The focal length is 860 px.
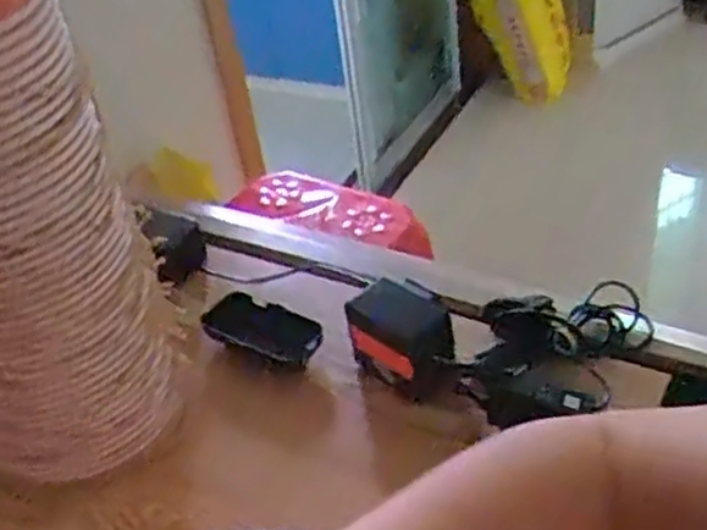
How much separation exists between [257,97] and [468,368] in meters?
2.040

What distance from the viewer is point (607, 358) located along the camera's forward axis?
0.664m

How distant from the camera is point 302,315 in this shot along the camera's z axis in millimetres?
741

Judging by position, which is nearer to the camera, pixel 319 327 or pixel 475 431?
pixel 475 431

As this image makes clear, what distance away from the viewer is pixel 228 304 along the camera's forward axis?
74.3 cm

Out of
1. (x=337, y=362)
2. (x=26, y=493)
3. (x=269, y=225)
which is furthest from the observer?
(x=269, y=225)

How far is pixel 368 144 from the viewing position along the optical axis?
232.1 centimetres

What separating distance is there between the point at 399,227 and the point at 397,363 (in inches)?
19.33

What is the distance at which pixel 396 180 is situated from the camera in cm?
224.6

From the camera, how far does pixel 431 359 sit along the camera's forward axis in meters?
0.647

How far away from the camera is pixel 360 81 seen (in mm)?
2146

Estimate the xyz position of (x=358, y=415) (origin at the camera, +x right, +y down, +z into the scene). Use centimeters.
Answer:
(0.4, 11.9, 67.6)

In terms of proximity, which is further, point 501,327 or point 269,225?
point 269,225

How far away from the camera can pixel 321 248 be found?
2.827 feet

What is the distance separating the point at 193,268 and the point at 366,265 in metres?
0.167

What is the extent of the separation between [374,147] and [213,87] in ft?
2.591

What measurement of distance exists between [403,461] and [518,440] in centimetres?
28.7

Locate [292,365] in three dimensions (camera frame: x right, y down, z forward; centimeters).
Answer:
(-5.0, 8.3, 70.5)

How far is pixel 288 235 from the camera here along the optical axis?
0.877 meters

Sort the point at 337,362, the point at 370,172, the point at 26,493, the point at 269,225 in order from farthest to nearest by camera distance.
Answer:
the point at 370,172
the point at 269,225
the point at 337,362
the point at 26,493

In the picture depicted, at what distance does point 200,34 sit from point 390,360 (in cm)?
102.0

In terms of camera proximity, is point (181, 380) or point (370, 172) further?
point (370, 172)

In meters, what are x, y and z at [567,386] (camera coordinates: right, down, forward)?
(0.160, 0.091, 0.640)
